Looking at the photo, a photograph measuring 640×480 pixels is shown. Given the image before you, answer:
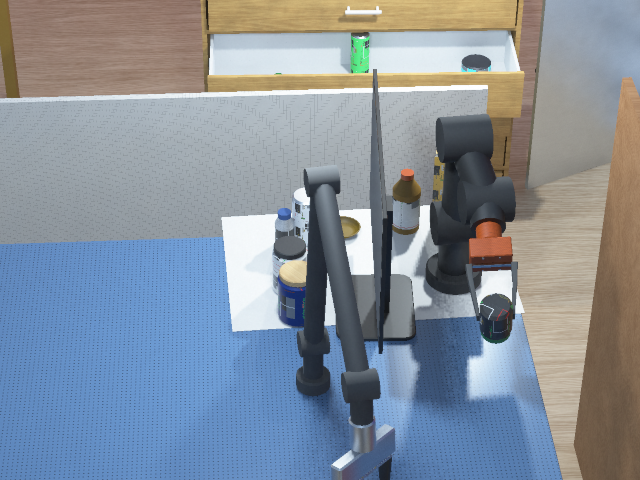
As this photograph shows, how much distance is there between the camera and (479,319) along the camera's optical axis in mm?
3259

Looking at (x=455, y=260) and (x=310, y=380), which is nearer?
(x=310, y=380)

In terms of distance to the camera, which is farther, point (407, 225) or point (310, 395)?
point (407, 225)

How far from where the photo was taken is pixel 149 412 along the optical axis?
3304 millimetres

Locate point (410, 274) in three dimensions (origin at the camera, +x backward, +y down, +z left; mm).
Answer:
(-3665, 77, -201)

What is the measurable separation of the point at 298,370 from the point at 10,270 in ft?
2.44

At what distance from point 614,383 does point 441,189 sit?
595 mm

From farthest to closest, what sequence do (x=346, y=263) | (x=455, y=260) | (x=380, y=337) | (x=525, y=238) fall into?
(x=525, y=238)
(x=455, y=260)
(x=380, y=337)
(x=346, y=263)

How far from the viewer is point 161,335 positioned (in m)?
3.50

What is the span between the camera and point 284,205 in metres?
4.15

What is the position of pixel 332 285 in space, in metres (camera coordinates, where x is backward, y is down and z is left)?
(-2.879, 0.079, -0.022)

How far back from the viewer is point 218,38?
15.590 feet

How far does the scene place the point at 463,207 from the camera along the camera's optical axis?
3.41 m

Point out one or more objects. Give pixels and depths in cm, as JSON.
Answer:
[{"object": "bottle", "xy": [406, 204], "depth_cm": 373.1}, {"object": "monitor", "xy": [395, 283], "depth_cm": 362.3}]

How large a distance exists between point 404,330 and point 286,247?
0.31 meters

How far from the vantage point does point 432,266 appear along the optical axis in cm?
363.1

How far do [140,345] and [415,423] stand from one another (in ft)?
2.01

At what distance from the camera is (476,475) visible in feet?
10.39
